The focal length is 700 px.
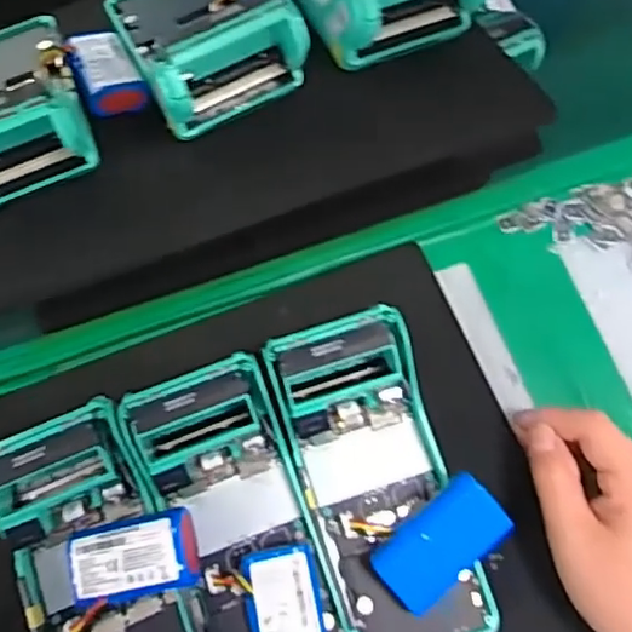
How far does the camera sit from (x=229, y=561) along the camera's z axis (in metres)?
0.39

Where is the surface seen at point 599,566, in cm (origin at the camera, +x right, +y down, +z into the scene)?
(13.4, 11.7, 35.9)

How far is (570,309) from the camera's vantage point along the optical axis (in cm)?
45.6

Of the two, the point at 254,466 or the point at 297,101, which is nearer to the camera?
the point at 297,101

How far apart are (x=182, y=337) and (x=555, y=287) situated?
0.802ft

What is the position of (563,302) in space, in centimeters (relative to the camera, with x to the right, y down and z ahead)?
(15.7, -1.1, 45.8)

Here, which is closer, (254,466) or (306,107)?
(306,107)

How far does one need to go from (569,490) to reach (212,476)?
0.618 feet

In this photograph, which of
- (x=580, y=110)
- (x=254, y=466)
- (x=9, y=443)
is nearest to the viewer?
(x=9, y=443)

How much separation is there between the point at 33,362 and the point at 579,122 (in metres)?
0.40

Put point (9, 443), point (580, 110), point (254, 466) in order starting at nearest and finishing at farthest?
point (9, 443)
point (254, 466)
point (580, 110)

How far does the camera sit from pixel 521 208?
47.1cm

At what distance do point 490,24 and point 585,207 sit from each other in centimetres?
14.0

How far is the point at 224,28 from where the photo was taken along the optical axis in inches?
12.30

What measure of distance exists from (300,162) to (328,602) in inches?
8.87

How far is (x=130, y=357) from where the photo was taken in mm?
454

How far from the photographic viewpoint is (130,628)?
37.8 centimetres

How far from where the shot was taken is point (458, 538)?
1.210ft

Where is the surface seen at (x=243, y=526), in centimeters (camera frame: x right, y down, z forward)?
(-4.1, 11.4, 39.7)

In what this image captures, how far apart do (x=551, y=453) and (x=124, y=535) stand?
0.23m

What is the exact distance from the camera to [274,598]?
0.36 meters

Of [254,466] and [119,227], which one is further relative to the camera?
[254,466]

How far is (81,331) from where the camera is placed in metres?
0.44
